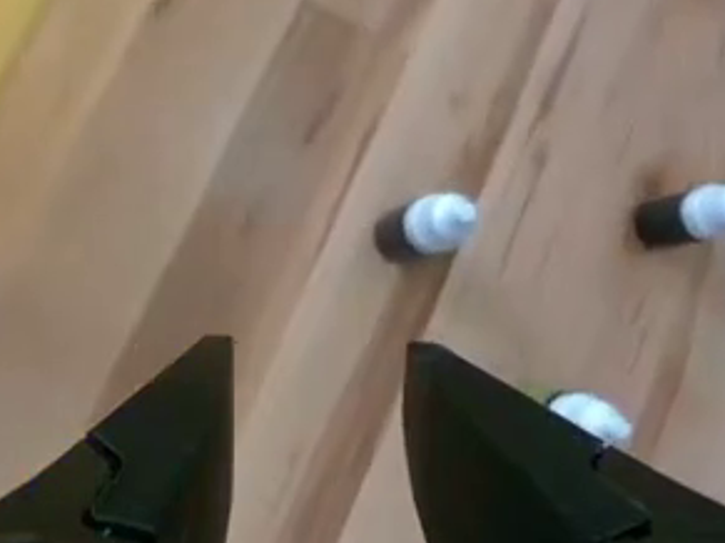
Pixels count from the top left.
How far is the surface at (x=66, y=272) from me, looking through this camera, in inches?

9.3 inches

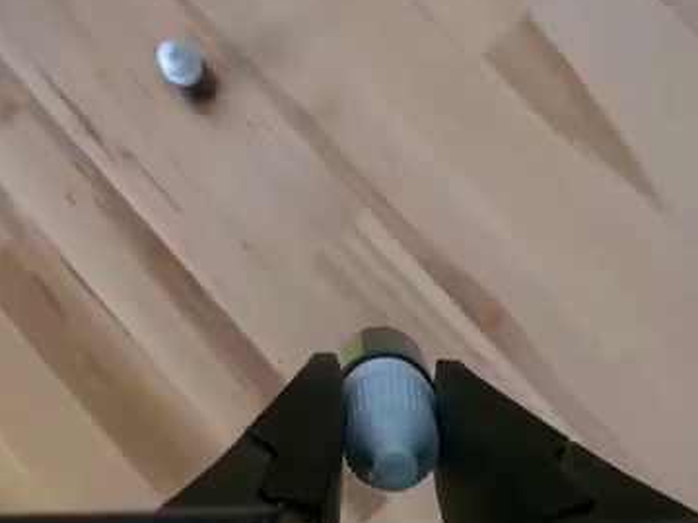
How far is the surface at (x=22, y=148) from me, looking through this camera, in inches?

13.1 inches

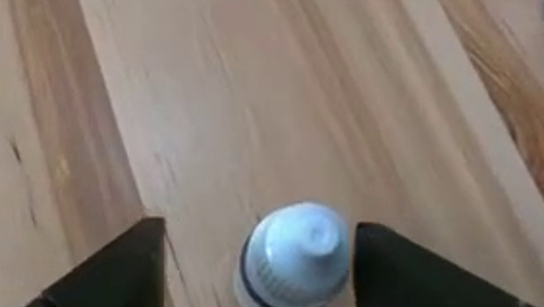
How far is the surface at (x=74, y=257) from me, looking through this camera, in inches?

5.1 inches

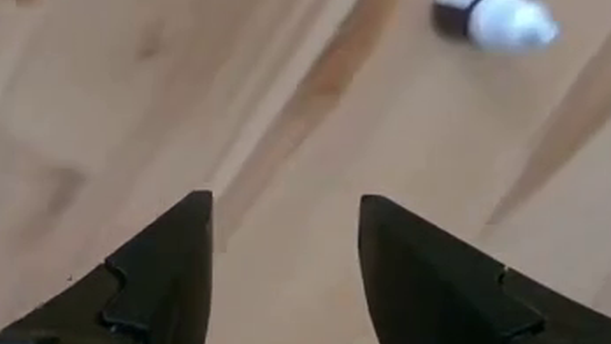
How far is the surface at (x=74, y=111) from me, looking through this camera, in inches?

7.1 inches

